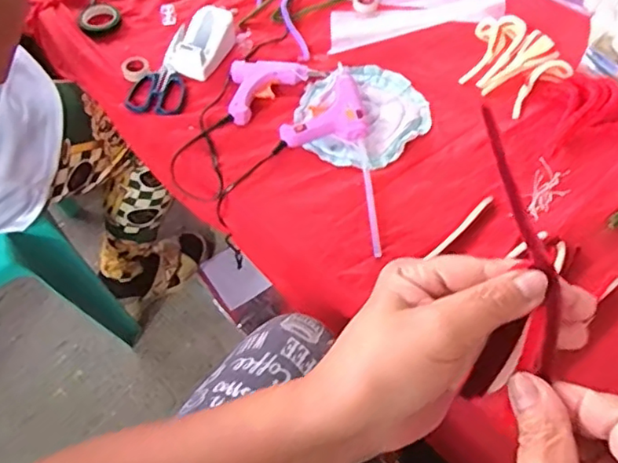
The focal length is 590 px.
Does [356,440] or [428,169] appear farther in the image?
[428,169]

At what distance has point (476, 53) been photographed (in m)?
0.788

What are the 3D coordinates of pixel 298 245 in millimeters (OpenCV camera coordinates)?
(-12, 16, 687)

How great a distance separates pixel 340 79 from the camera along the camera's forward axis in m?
0.772

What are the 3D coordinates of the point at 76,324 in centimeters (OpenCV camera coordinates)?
(-47.0, 18.8, 116.1)

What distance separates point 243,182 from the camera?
0.700 meters

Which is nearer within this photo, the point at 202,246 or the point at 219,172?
the point at 219,172

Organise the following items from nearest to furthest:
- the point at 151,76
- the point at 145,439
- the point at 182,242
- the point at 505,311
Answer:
the point at 505,311 < the point at 145,439 < the point at 151,76 < the point at 182,242

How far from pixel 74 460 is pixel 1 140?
0.515 meters

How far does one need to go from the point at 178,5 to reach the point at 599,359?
28.55 inches

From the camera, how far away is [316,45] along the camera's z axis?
0.829 metres

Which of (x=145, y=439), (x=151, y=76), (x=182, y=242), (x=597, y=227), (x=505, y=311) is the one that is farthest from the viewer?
(x=182, y=242)

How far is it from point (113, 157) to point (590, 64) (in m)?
0.653

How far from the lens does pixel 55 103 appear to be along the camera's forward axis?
0.769 metres

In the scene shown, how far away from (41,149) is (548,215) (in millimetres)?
634

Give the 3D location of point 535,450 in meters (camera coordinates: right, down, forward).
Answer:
(0.095, 0.092, 0.251)

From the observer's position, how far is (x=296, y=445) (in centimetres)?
28.7

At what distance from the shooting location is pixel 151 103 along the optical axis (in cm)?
76.8

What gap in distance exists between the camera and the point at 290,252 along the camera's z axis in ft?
2.290

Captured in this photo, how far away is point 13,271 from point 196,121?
1.067 feet

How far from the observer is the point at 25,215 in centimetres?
77.8

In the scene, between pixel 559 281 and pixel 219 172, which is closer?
pixel 559 281

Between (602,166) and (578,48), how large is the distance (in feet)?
0.612
